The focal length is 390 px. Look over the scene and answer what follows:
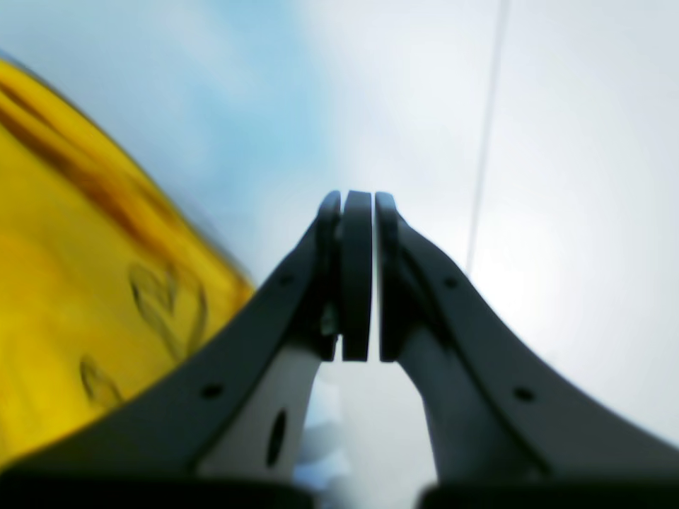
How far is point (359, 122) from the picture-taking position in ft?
0.660

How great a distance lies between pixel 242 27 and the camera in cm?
20.1

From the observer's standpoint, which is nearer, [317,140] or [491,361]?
[491,361]

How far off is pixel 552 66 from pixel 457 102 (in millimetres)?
48

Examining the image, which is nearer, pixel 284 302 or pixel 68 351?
pixel 284 302

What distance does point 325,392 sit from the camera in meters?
0.238

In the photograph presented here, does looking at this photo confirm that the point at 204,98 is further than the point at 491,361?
Yes

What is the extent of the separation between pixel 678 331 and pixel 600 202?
8.6cm

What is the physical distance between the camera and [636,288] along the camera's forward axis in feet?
0.646

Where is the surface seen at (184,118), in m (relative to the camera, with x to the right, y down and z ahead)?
(-0.083, -0.074, 0.215)

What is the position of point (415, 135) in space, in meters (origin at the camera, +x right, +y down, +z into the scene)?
(0.040, -0.062, 0.198)

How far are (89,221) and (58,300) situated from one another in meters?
0.051

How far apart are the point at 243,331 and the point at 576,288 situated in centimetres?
19.6

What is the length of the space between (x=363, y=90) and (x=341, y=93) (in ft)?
0.037

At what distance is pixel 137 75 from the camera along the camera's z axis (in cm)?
21.5

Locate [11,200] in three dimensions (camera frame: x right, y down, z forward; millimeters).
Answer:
(-180, -30, 225)

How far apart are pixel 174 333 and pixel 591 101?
10.04 inches

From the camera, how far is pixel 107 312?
234 millimetres

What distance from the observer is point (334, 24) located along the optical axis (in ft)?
0.635

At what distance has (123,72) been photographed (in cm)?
21.6

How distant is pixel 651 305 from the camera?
19.7 cm
